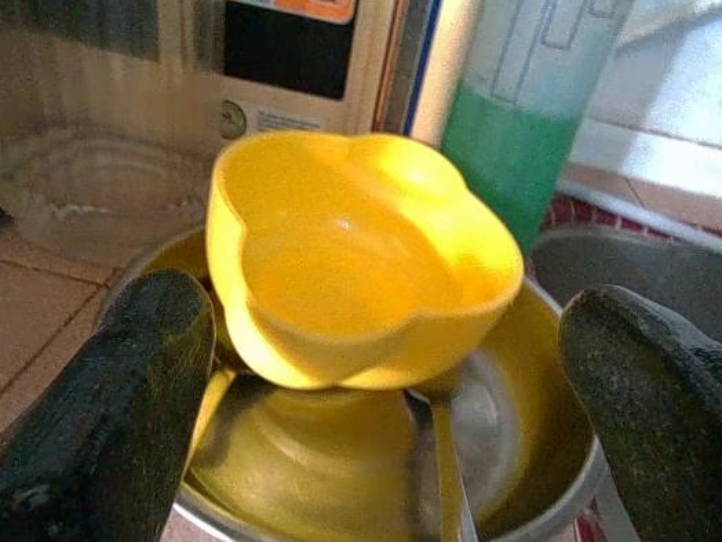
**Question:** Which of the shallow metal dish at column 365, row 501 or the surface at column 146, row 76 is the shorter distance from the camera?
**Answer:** the shallow metal dish at column 365, row 501

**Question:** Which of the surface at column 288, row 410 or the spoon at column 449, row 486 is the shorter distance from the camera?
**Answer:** the spoon at column 449, row 486

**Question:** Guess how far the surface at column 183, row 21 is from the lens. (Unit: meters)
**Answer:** about 0.239 meters

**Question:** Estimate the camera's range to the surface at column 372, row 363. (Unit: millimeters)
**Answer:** about 153 millimeters

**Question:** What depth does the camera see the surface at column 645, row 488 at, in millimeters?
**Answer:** about 76 millimeters

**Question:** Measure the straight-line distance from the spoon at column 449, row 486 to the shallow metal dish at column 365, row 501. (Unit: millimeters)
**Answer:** about 28 millimeters

